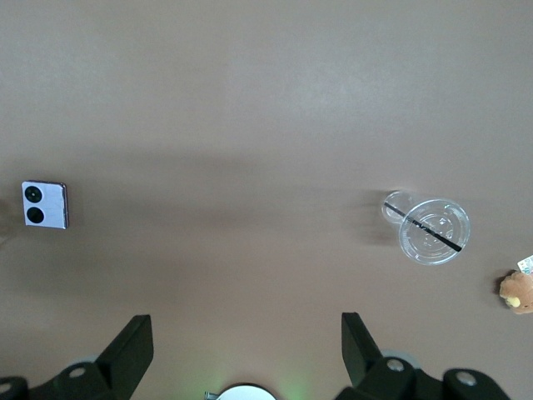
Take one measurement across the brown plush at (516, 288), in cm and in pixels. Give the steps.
Actual size ≈ 8.0 cm
Endpoints: (516, 272), (516, 313)
Size in pixels = 313 - 272 = 41 px
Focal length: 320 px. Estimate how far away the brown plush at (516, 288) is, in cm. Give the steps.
Distance = focal length * actual size / size in pixels = 320 * 8.0 / 41 = 62.4 cm
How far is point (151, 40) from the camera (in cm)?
52.5
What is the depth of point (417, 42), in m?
0.513
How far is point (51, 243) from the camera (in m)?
0.620
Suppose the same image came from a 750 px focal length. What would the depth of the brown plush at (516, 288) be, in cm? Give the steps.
Distance = focal length * actual size / size in pixels = 750 * 8.0 / 41 = 146.3 cm
